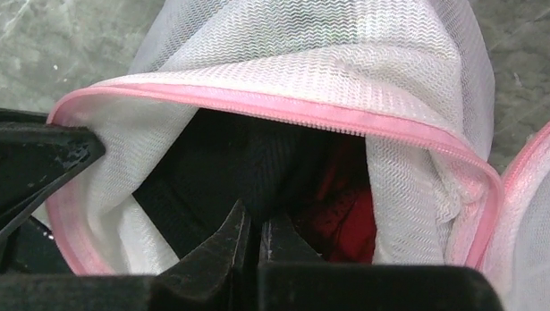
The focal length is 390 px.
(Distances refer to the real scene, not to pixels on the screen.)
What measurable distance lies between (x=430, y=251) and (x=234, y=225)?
0.204 feet

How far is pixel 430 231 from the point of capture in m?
0.12

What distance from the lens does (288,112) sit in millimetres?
99

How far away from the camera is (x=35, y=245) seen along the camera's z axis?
0.30m

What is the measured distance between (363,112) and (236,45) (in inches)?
1.95

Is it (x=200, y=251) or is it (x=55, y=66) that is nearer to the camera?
(x=200, y=251)

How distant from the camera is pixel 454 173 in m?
0.12

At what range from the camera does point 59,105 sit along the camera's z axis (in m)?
0.15

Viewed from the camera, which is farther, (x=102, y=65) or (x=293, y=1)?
(x=102, y=65)

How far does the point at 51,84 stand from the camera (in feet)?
0.87

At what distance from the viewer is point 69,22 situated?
0.25 metres

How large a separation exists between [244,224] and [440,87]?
6.7cm

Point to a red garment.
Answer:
(350,214)

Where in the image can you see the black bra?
[236,165]

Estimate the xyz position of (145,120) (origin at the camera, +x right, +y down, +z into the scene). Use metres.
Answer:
(-0.051, -0.014, 0.154)

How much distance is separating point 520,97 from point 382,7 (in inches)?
4.38

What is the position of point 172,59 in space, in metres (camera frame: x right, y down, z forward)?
(-0.035, -0.033, 0.133)

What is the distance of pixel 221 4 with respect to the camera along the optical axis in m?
0.13

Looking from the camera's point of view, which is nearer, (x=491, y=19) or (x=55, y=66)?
(x=491, y=19)
